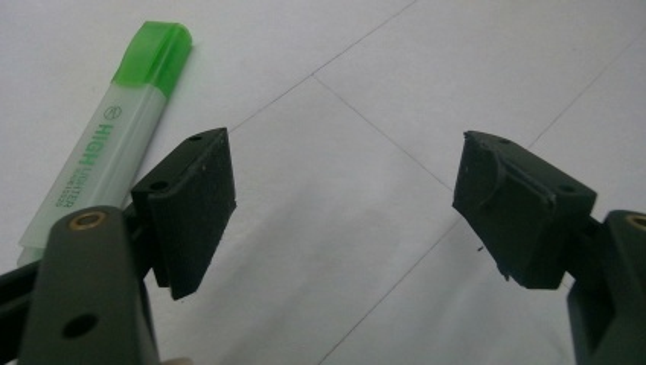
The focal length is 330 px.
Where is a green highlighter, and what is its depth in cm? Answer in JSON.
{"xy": [107, 152], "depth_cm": 12.8}
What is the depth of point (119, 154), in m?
0.129
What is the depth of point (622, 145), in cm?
13.4
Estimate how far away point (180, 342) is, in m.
0.110
